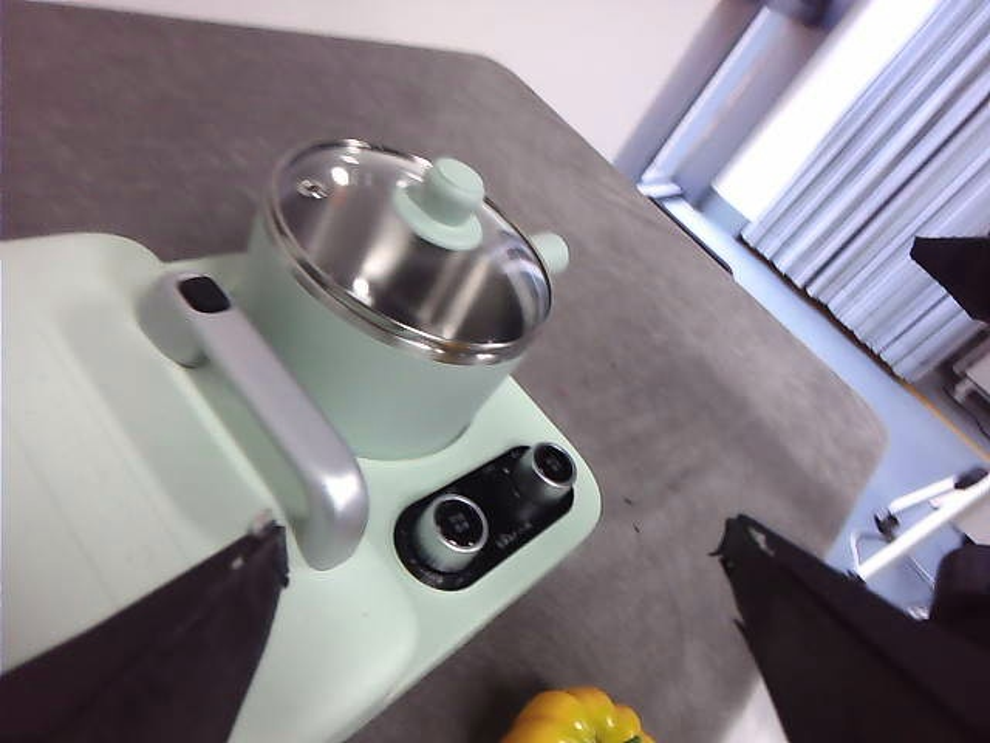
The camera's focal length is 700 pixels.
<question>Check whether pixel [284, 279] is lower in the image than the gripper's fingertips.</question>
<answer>no</answer>
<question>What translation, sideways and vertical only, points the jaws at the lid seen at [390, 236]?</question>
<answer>left by 5.7 centimeters, then up by 1.4 centimeters</answer>
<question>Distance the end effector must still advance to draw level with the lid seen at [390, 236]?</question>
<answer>23.4 centimeters</answer>
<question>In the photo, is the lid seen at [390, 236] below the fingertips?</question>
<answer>no</answer>
